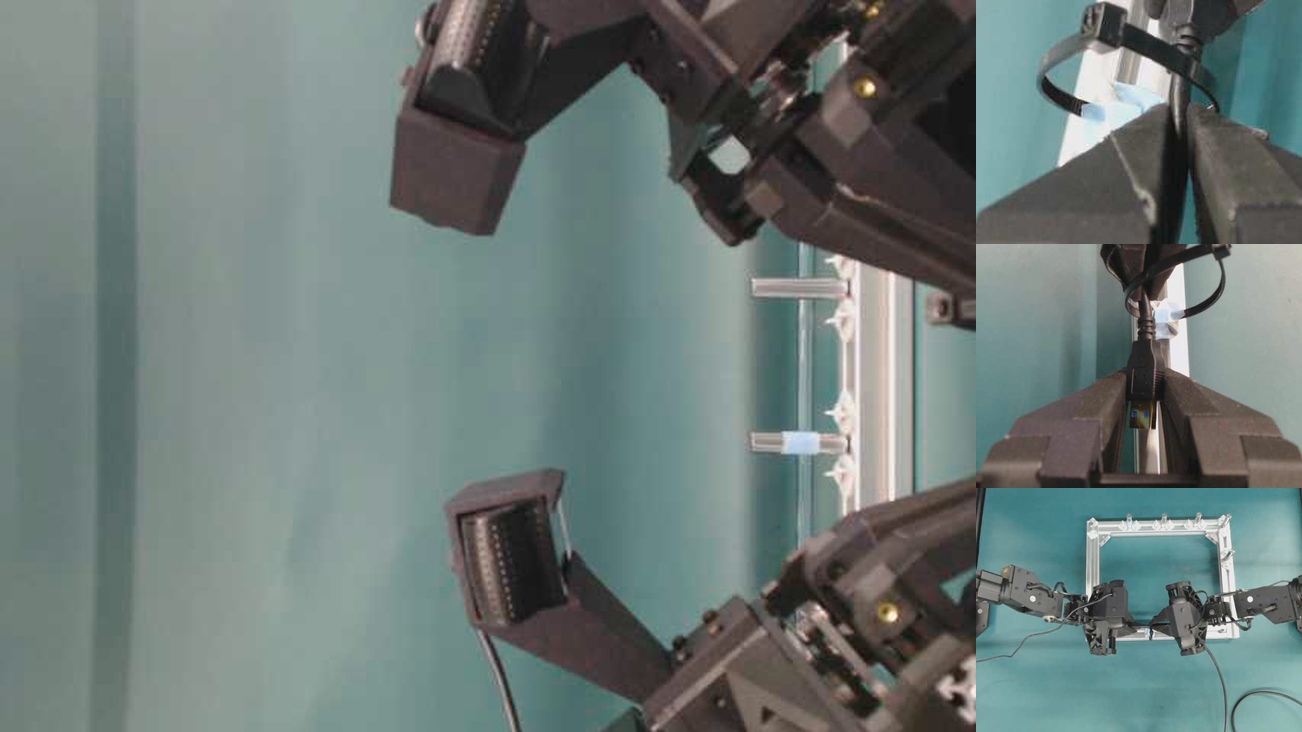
Need the closer of pixel (x=1041, y=2) and pixel (x=1098, y=223) to the camera. -> pixel (x=1098, y=223)
Give the depth of pixel (x=1288, y=21) relative to the camera. Give it in inches. -> 9.2 in
what depth is pixel (x=1000, y=191) at
Give it in inches. -> 8.2 in
quick q: pixel (x=1095, y=172) under 6 in from the cam? Reply YES or NO. -> YES
What's the camera's distance to pixel (x=1058, y=11) (inches)? -> 8.9 in
How far would I have to move to get from pixel (x=1041, y=2) to pixel (x=1098, y=223) in a straight line (inches)? -> 6.1 in
